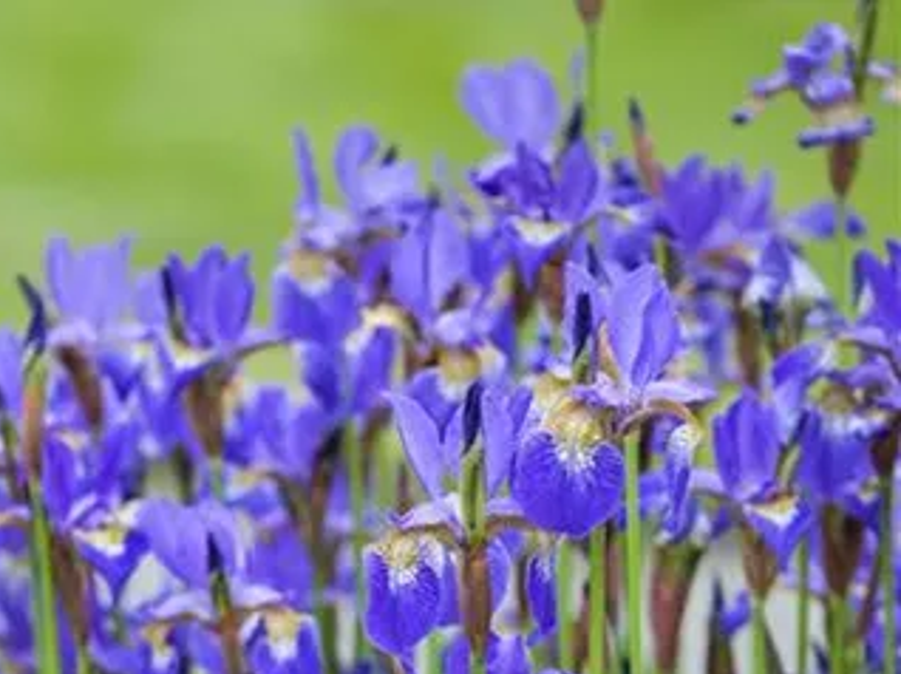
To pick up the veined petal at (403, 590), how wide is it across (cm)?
2 centimetres.
